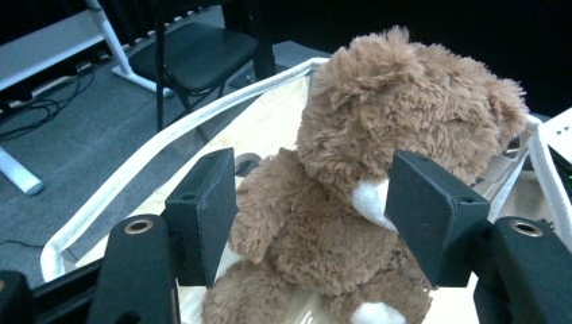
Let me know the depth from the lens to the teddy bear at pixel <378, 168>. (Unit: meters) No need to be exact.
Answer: 0.2 m
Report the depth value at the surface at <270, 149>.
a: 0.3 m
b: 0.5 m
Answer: b
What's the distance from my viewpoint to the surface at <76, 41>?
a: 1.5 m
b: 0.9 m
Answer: a
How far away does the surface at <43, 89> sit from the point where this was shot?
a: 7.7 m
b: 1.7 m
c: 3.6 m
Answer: b
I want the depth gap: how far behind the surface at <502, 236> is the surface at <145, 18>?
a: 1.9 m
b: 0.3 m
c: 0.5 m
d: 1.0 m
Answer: a
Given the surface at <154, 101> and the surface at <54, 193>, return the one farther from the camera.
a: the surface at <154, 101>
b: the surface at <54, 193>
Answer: a
